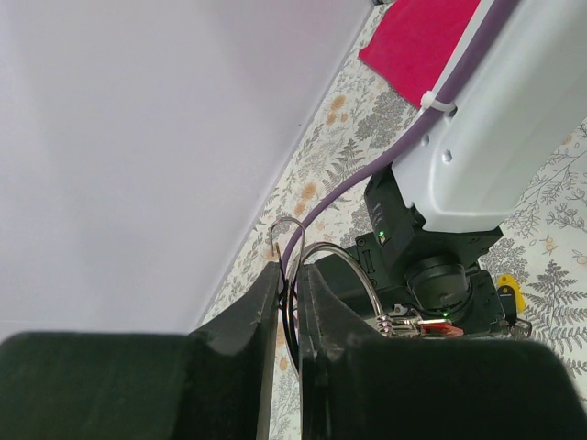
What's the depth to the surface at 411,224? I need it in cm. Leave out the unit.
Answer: 19.9
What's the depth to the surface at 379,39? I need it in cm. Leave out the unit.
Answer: 74.1
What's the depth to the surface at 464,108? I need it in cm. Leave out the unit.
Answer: 15.5
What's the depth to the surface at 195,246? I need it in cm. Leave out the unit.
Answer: 80.2
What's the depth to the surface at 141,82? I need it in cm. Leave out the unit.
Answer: 63.7
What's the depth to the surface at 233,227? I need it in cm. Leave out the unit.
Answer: 84.2
